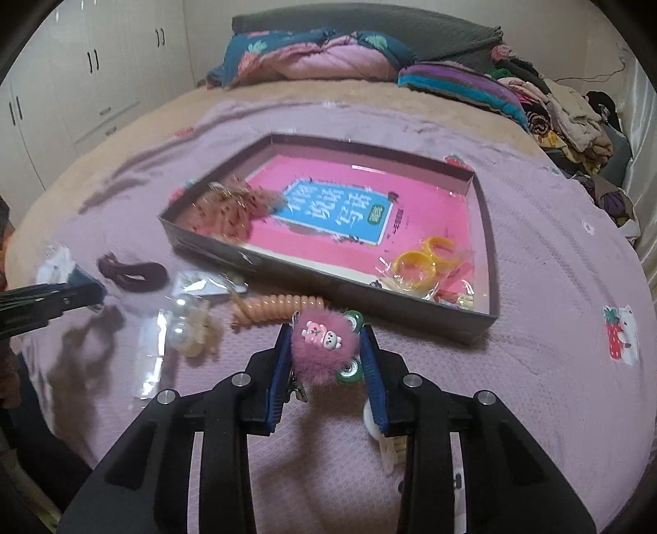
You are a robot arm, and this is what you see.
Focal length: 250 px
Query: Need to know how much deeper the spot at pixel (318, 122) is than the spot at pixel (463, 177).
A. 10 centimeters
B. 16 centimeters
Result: B.
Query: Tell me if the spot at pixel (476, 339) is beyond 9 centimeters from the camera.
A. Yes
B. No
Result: A.
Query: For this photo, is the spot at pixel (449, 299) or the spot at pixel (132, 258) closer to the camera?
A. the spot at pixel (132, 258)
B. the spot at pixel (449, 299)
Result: B.
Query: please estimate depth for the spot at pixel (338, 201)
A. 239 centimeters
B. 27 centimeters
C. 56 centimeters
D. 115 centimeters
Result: B.
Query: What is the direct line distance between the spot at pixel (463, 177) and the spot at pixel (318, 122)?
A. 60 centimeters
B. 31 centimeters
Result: B.
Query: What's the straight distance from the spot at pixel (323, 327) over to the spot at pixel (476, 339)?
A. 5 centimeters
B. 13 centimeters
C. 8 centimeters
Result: B.
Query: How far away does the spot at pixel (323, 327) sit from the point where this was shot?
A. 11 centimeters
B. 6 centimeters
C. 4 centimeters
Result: A.
